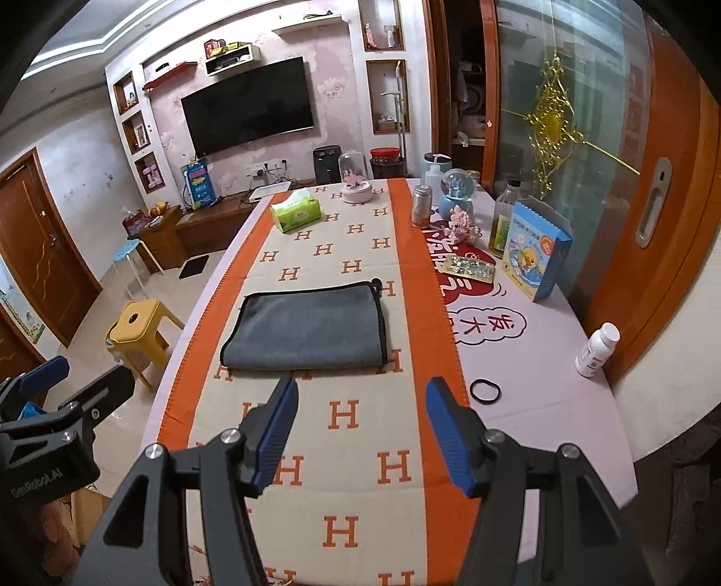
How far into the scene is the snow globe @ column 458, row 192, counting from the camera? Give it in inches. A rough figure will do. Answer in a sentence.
The snow globe @ column 458, row 192 sits 27 inches from the camera.

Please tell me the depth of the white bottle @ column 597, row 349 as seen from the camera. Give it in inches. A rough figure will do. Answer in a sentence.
The z-distance from the camera to the white bottle @ column 597, row 349 is 13 inches.

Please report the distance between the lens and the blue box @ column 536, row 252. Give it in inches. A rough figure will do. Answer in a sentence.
The image puts the blue box @ column 536, row 252 at a depth of 18 inches.

